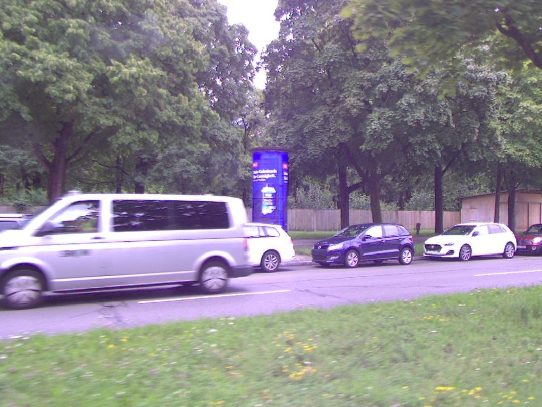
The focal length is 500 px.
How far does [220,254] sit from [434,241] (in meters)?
12.1

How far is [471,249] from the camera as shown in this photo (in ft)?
63.8

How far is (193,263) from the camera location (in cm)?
979

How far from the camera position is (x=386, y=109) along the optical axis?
1786 cm

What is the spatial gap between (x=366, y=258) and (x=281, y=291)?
907 cm

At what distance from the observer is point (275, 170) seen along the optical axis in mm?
18588

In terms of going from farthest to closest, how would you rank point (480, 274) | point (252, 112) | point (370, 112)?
point (252, 112), point (370, 112), point (480, 274)

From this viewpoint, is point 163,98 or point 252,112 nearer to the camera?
point 163,98

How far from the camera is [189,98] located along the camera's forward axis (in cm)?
1882

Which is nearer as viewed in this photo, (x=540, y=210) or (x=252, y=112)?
(x=540, y=210)

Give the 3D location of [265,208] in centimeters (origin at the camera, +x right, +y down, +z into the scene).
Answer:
(-11, 11, 1075)

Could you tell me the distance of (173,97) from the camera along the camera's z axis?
19024 millimetres

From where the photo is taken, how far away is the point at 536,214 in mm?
46769

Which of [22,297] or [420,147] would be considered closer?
[22,297]

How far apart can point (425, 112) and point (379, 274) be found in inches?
296

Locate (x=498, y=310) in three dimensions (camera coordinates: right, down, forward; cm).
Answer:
(286, 128, 611)

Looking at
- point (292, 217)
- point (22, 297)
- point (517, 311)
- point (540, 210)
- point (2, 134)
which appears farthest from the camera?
point (540, 210)

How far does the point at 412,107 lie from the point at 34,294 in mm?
13322

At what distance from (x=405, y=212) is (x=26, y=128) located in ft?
116

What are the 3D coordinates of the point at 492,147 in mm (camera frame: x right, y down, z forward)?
(9121, -2211, 20144)

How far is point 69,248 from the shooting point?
8735 millimetres

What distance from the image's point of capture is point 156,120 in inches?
710

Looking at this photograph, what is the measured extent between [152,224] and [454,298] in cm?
553
